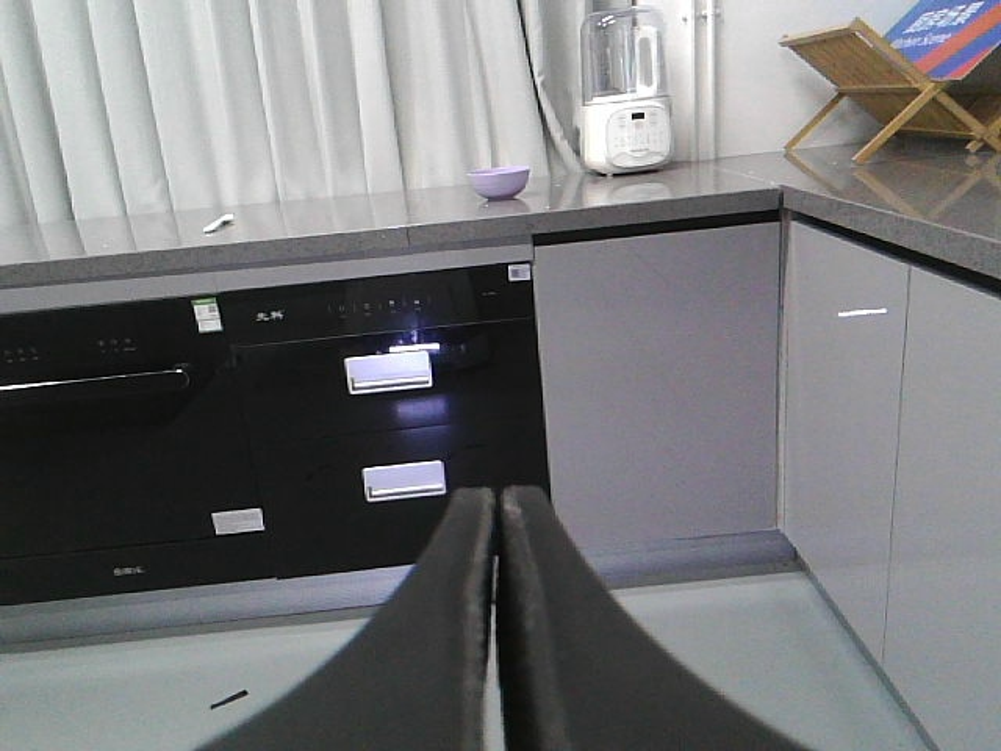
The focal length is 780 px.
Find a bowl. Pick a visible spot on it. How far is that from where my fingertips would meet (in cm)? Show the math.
Where the fingertips would meet: at (502, 545), depth: about 12.0 cm
Bowl: at (498, 183), depth: about 161.0 cm
Ahead = object depth - fingertip depth = 161.0 - 12.0 = 149.0 cm
Right of the fingertips: about -0.7 cm
Down from the fingertips: about -37.3 cm
Straight-line distance = sqrt(ahead^2 + right^2 + down^2) = sqrt(149.0^2 + (-0.7)^2 + (-37.3)^2) = 153.6 cm
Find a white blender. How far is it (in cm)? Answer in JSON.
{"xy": [624, 94], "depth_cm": 184.0}
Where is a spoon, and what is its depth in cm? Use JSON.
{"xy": [216, 224], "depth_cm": 163.4}
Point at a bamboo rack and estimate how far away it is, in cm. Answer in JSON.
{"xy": [876, 80], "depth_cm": 165.5}
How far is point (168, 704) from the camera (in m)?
1.493
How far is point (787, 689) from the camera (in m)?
1.376
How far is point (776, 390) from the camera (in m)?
1.568
